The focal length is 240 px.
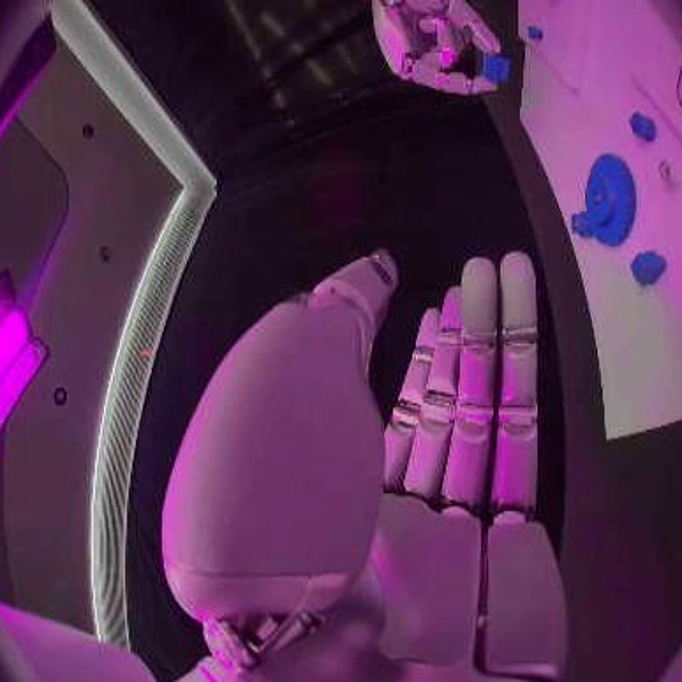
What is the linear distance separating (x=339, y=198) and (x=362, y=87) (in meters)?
0.671

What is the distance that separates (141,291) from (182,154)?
0.713 meters

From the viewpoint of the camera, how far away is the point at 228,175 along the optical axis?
4.495ft

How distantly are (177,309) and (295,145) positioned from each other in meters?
0.940

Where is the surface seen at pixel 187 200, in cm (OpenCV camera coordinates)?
(-92.9, -68.5, 118.4)

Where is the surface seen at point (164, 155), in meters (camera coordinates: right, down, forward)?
(-1.043, -0.875, 1.028)

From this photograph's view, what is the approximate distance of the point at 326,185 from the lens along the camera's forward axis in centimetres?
90.4

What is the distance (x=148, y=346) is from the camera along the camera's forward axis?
97.1 centimetres

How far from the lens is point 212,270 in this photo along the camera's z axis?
101.2 centimetres

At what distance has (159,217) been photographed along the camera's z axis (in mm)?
1053

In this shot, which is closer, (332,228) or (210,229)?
(332,228)

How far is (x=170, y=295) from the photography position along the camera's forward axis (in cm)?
108.2

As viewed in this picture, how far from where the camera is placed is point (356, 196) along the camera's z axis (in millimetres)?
811

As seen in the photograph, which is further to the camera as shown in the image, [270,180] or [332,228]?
[270,180]

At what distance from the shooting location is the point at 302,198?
3.066 ft

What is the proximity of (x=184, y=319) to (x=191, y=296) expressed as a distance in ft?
0.321

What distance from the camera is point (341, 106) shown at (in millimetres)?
1058

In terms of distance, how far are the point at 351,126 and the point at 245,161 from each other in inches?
28.05

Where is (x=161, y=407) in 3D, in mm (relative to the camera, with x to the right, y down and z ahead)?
(-788, 224, 854)

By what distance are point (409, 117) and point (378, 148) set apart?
0.248 metres
